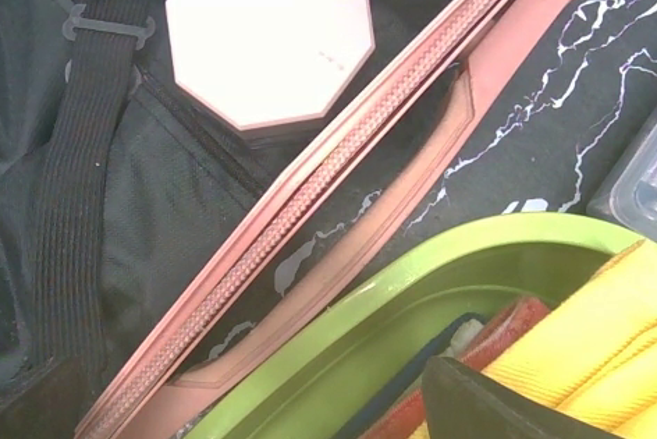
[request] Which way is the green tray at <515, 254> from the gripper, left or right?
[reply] Right
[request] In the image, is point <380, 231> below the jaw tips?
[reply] No
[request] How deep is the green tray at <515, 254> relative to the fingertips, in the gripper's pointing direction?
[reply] 4.4 centimeters
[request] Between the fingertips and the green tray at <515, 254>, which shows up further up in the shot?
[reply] The green tray at <515, 254>
